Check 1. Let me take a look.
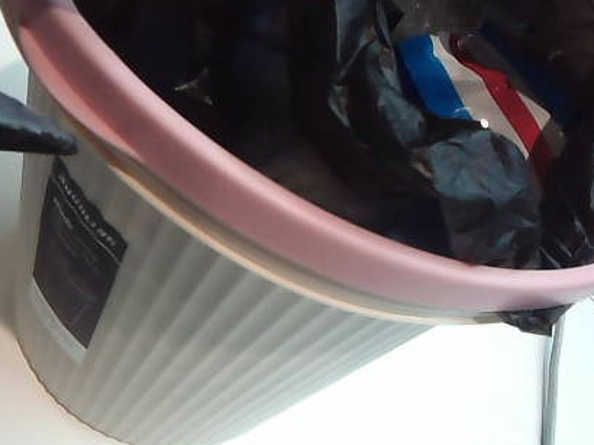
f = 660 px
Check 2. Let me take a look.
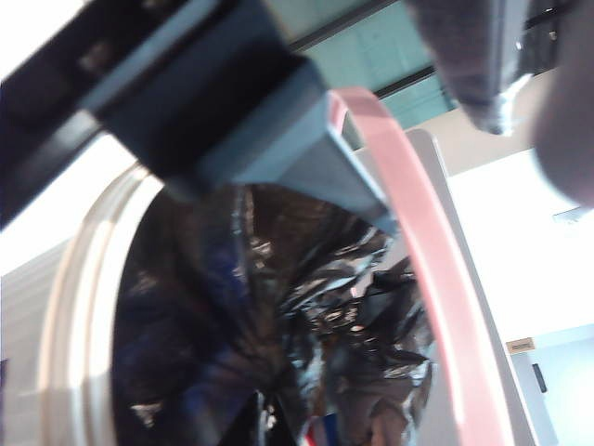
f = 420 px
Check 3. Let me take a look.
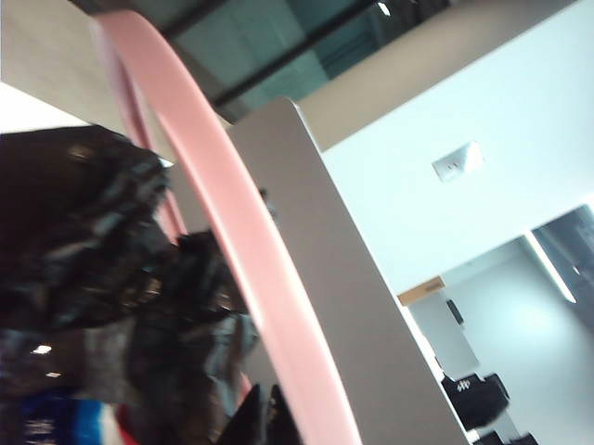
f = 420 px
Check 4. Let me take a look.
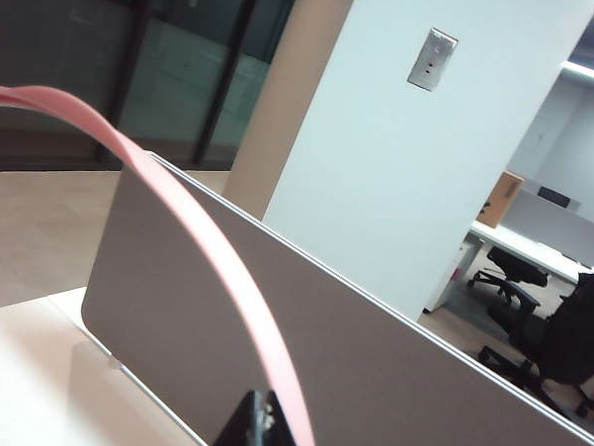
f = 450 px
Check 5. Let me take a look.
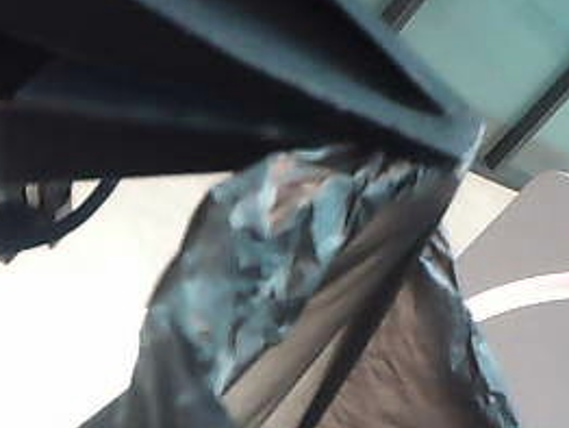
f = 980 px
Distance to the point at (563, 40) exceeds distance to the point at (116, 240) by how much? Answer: 171.2cm
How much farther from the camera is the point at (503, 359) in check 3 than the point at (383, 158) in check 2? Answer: 495.5cm
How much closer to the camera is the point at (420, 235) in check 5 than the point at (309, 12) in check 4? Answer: 185.4cm
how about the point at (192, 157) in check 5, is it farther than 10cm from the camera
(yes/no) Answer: yes
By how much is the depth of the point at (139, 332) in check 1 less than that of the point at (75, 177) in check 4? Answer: 287.0cm
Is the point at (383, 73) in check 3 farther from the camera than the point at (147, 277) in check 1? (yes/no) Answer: yes
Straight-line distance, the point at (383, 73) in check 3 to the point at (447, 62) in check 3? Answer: 36.5cm
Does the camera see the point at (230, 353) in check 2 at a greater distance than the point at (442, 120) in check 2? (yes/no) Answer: no
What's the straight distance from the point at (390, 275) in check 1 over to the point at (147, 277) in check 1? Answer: 9.4cm
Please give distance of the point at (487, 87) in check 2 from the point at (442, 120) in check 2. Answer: 220.6cm
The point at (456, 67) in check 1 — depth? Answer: 24.2cm
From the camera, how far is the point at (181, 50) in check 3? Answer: 348.0cm
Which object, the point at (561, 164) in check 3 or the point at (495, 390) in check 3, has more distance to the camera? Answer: the point at (495, 390) in check 3
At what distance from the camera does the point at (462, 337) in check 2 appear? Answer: 7.8cm
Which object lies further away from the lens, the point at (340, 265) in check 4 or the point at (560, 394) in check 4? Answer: the point at (560, 394) in check 4
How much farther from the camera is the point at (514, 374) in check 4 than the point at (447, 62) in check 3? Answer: 93.2cm
